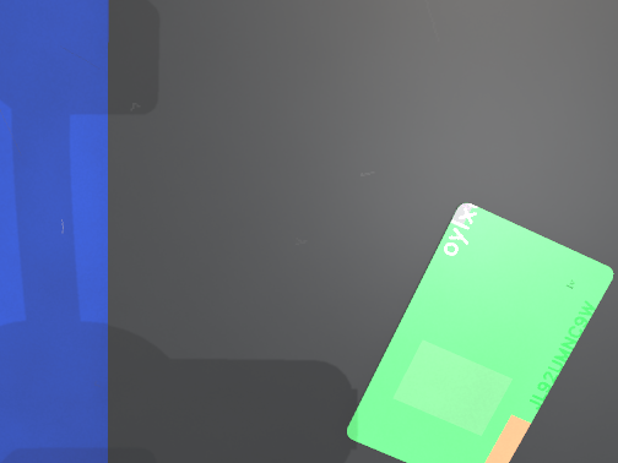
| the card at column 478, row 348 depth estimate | 20.2 cm |
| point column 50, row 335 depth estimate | 20.6 cm |
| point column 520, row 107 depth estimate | 19.0 cm |
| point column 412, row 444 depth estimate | 20.8 cm |
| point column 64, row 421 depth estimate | 21.1 cm |
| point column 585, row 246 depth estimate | 19.7 cm |
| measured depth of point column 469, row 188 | 19.4 cm |
